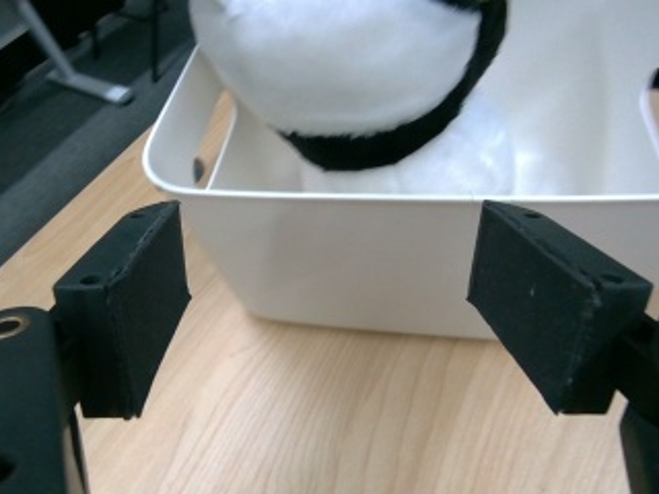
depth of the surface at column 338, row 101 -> 19.8 cm
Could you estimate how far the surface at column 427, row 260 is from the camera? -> 21.9 cm
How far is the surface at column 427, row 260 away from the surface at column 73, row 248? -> 32.9 cm
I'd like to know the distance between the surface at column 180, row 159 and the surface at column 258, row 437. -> 17.3 cm
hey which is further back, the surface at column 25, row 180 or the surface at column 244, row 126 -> The surface at column 25, row 180
